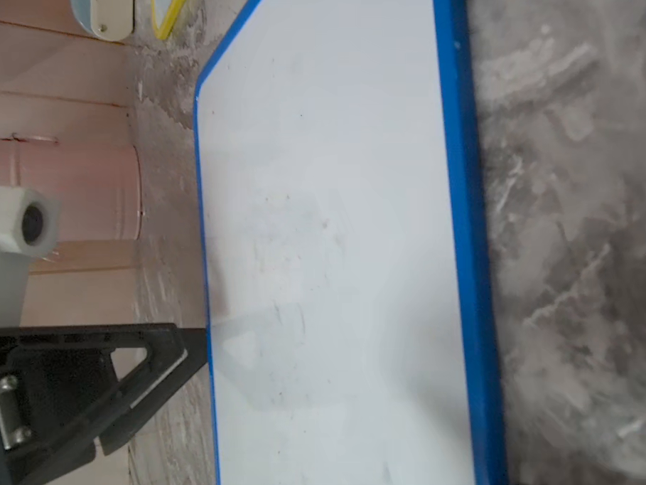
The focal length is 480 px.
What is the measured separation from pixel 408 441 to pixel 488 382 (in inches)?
1.41

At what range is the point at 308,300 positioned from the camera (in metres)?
0.17

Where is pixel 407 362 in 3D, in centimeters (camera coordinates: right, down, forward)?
(2.2, 2.9, 12.2)

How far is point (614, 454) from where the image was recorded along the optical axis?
0.07 meters

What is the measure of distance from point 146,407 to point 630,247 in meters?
0.23

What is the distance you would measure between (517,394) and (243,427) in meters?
0.18

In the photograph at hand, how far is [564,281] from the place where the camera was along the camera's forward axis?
0.08m

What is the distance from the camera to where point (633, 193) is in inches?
2.73

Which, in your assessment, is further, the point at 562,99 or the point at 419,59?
the point at 419,59

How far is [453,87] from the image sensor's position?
0.331 feet

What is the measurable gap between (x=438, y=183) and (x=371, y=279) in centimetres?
3.7

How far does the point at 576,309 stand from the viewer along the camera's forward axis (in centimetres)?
7.9

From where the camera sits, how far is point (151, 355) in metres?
0.24

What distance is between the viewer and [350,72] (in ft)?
0.46

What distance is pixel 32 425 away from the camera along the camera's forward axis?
0.21 metres

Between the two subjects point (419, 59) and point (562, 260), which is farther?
point (419, 59)

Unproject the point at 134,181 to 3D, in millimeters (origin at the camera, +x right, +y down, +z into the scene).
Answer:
(-179, -56, 507)

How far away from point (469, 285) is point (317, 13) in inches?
4.06

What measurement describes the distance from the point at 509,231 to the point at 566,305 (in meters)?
0.02

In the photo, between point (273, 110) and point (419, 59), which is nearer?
point (419, 59)

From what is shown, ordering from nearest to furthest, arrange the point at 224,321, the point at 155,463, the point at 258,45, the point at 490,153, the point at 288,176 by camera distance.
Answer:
the point at 490,153 < the point at 288,176 < the point at 258,45 < the point at 224,321 < the point at 155,463

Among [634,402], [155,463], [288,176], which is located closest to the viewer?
[634,402]

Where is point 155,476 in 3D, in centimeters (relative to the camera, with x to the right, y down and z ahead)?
(-15.9, 21.3, 50.0)
